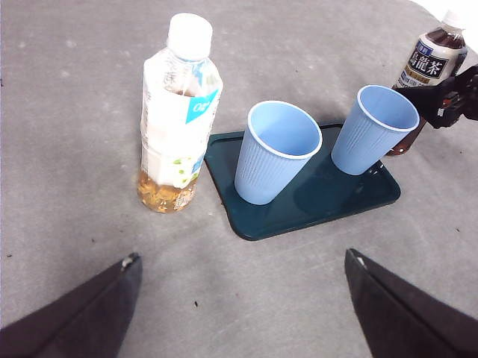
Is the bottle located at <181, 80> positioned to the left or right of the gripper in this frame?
left
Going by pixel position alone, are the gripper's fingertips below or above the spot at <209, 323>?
above
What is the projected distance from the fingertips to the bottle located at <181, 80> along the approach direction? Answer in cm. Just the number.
15.8
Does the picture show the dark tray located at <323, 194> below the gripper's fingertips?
no
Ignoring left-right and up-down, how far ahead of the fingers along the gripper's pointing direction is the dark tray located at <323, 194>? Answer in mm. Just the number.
314
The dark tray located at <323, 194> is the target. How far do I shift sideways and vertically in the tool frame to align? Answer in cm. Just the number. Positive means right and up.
10.4, -10.7
